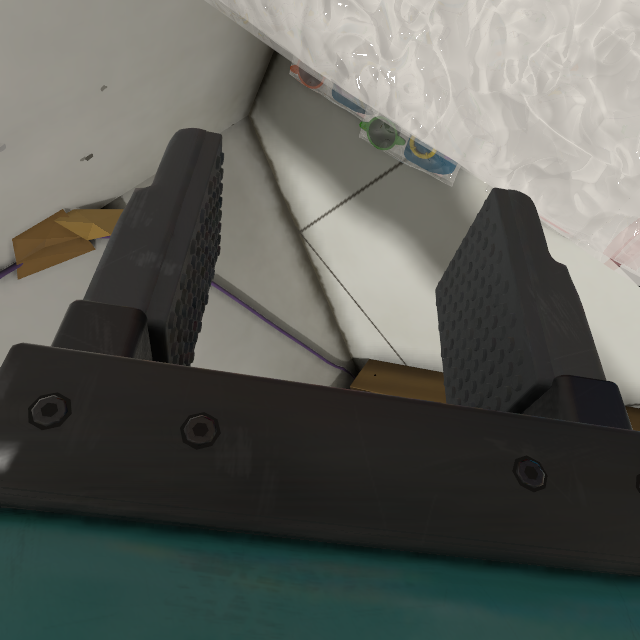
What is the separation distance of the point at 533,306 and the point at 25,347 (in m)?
0.084

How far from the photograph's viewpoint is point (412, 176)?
585 millimetres

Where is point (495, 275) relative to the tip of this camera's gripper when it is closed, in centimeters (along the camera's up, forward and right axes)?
(-1.5, -2.2, 3.1)

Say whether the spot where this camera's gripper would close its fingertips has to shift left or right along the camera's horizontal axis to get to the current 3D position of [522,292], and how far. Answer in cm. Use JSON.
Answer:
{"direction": "right", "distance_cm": 3.3}

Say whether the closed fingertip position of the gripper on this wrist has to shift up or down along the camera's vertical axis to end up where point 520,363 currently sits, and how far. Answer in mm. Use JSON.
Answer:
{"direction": "down", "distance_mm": 33}

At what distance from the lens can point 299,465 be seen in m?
0.062

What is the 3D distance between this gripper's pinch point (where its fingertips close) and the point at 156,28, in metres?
0.341

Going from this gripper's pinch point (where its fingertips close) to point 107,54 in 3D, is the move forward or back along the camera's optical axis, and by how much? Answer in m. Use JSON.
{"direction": "forward", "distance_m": 0.228}

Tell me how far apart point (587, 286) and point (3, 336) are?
0.582 meters

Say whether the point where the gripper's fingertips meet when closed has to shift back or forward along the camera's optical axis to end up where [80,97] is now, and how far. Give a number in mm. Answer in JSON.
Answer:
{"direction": "forward", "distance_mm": 238}

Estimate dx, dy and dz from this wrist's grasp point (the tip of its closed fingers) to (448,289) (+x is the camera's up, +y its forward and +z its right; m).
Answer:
(-0.017, 0.007, 0.028)

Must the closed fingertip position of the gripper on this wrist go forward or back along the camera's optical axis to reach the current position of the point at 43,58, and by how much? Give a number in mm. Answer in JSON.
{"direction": "forward", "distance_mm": 183}

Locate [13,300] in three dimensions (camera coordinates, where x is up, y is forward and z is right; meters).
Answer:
(0.017, 0.457, -0.274)

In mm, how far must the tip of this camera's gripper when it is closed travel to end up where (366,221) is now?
548

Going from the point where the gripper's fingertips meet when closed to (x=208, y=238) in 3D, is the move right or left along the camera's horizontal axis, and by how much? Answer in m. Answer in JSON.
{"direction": "left", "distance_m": 0.030}

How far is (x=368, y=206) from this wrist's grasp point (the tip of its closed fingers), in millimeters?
534

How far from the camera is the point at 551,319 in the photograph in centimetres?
9.4

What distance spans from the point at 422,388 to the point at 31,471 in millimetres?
727

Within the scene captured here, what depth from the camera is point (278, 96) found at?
0.614m

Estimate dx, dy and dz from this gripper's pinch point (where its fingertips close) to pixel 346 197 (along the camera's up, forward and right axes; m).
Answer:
(0.133, 0.528, 0.028)
